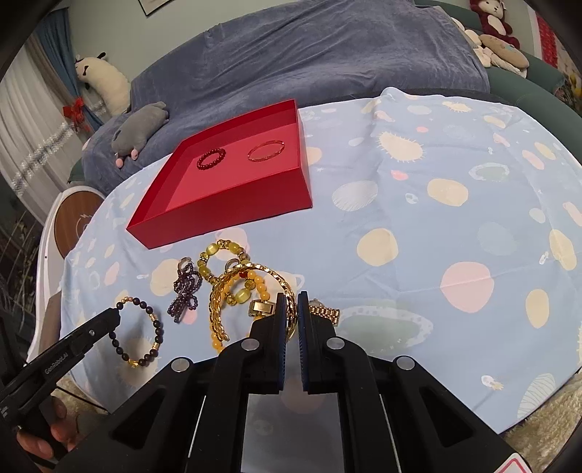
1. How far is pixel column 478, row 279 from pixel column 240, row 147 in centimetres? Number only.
39.5
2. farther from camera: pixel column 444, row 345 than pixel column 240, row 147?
nope
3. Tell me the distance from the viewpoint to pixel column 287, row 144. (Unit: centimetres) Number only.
32.5
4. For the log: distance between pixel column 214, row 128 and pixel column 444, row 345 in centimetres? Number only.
46.1
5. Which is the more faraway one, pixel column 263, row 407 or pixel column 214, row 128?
pixel column 214, row 128
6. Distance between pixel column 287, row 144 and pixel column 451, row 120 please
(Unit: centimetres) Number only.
28.7
